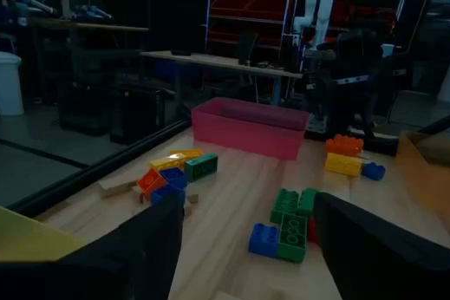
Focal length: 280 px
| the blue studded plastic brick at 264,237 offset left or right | right by 0.033 metres |
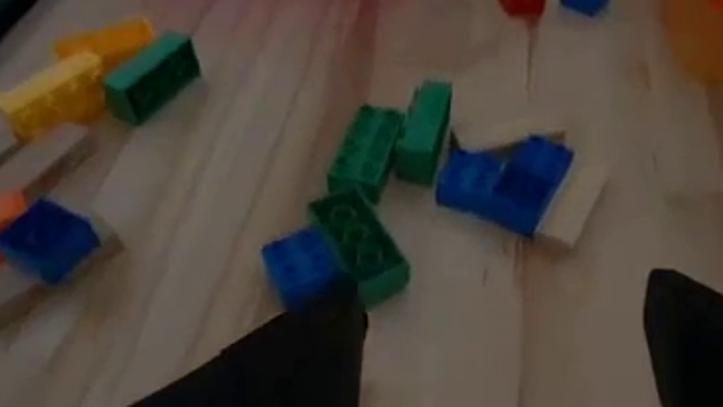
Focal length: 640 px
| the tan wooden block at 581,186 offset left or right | right by 0.064 metres |
